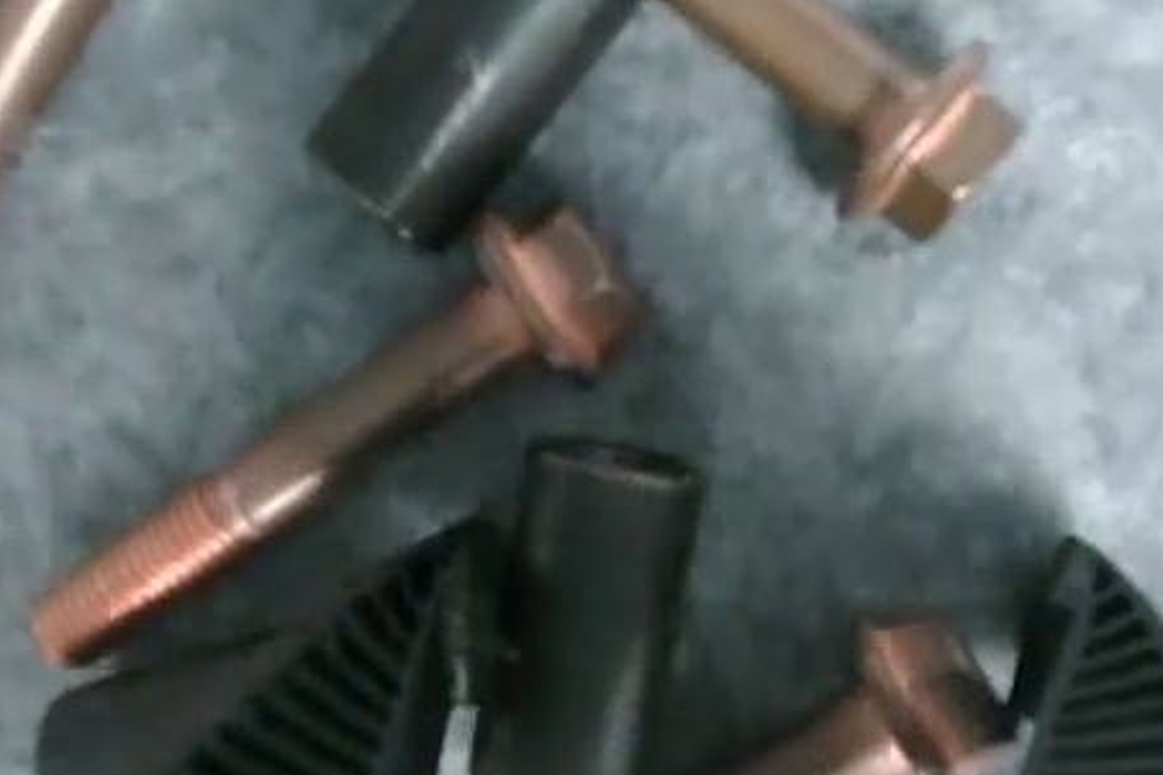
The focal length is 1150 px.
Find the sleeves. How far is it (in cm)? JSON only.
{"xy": [576, 624], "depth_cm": 11.0}
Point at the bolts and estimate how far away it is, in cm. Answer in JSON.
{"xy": [317, 445], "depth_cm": 12.2}
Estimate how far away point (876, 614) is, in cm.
12.6
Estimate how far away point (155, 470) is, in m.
0.134
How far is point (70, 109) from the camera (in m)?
0.132
